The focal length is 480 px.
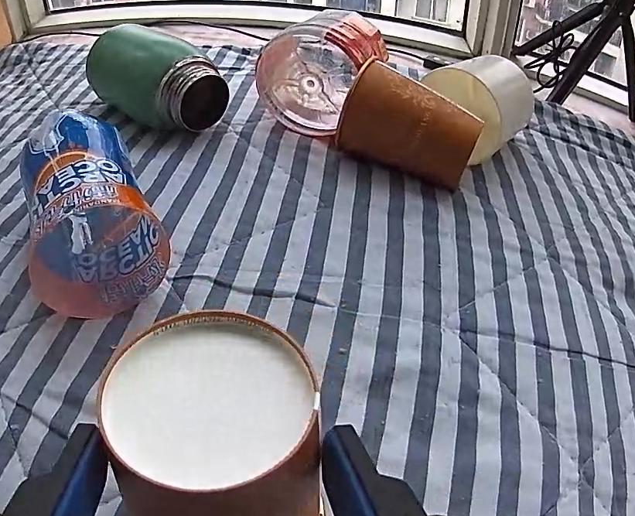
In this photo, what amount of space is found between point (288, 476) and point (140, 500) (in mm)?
37

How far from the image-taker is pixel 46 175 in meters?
0.206

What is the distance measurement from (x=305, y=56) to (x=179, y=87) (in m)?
0.091

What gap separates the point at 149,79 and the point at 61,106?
0.428 ft

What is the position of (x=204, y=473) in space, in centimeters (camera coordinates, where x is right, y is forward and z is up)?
(-2.3, 9.2, -4.5)

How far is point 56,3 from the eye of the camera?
0.619m

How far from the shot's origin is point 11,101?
0.397m

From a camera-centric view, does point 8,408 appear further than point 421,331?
No

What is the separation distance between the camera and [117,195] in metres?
0.196

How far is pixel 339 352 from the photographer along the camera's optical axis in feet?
0.715

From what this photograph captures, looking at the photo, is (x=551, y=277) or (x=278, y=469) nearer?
(x=278, y=469)

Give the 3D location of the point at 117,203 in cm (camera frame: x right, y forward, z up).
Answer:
(-8.4, 19.0, 2.4)

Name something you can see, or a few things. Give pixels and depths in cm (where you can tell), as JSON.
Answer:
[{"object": "blue-orange cup", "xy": [91, 232], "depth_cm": 18.3}, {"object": "pink clear bottle", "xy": [308, 77]}, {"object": "quilt", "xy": [559, 394], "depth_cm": 21.2}, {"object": "cream cup", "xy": [493, 93], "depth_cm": 30.7}, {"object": "green flask", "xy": [157, 77], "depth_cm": 31.6}]

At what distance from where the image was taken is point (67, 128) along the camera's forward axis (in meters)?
0.232

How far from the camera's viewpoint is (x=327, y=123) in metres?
0.344

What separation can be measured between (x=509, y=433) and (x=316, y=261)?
13.3 centimetres

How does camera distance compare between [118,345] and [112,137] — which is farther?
[112,137]

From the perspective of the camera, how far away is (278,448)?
0.321 feet
